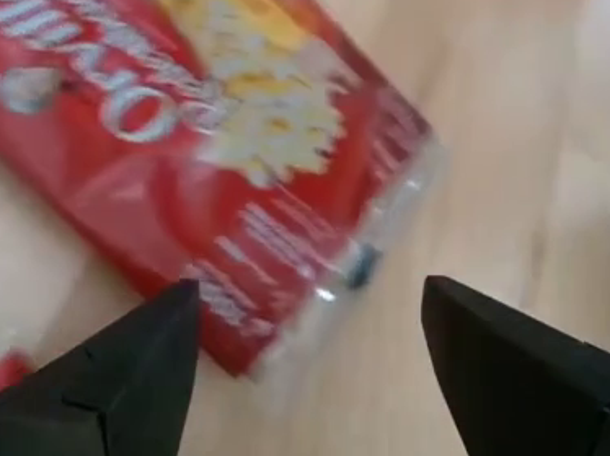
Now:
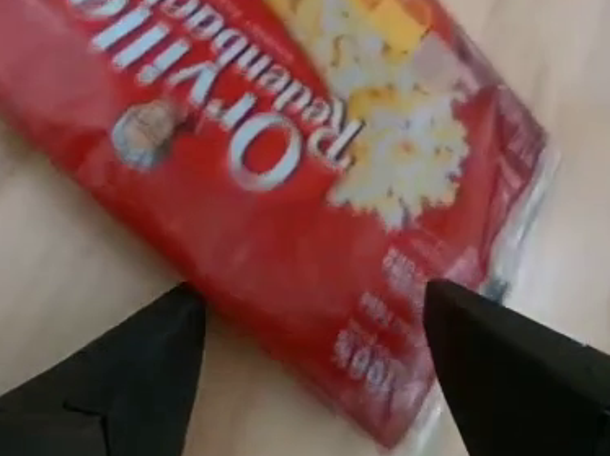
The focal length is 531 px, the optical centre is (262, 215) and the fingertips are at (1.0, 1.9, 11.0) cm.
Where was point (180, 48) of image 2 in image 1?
[69, 28]
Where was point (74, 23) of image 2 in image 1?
out of view
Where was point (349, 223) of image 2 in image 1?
[215, 178]
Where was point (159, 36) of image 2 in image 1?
[50, 18]
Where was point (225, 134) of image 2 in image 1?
[104, 97]
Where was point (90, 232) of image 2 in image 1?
out of view
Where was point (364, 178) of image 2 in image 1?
[234, 144]
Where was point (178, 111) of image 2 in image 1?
[61, 75]
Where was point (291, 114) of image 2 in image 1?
[168, 88]
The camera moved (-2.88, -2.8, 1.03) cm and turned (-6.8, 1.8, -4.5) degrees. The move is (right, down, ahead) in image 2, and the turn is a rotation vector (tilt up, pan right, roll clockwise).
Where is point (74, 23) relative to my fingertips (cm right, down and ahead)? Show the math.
Same point in image 1: out of view, so can't triangulate
Estimated depth ≈ 9.0 cm
Right of the camera = (x − centre x) × depth ÷ focal length = (74 − 262) × 9.0 ÷ 531 = -3.2 cm
Down from the camera = (y − centre y) × depth ÷ focal length = (23 − 215) × 9.0 ÷ 531 = -3.3 cm
Offset = (right, down, depth) − fingertips = (-3.2, -3.3, 9.0) − (1.0, 1.9, 11.0) = (-4.2, -5.2, -2.0) cm
If I closed now, would that point be between the fingertips? no
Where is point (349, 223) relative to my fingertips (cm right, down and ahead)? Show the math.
Same point in image 1: (215, 178)
Lens distortion: small
With the camera's turn undone = (215, 178) rotated by (6.8, -1.8, 4.5) degrees = (203, 109)
Parallax in x = 203 − 349 = -146 px
Pixels from centre = 203 − 262 = -59 px
Depth = (focal length × move right − pixels from centre × move ahead) ÷ parallax = (531 × (-2.88) − (-59) × 1.03) ÷ (-146) = (-1529.28 − (-60.77)) ÷ (-146) = -1468.51 ÷ (-146) = 10.1 cm
Right of the camera = (x − centre x) × depth ÷ focal length = (349 − 262) × 10.1 ÷ 531 = 1.7 cm
Down from the camera = (y − centre y) × depth ÷ focal length = (223 − 215) × 10.1 ÷ 531 = 0.2 cm
Offset = (right, down, depth) − fingertips = (1.7, 0.2, 10.1) − (1.0, 1.9, 11.0) = (0.7, -1.7, -0.9) cm
If I closed now, would that point be between the fingertips? no
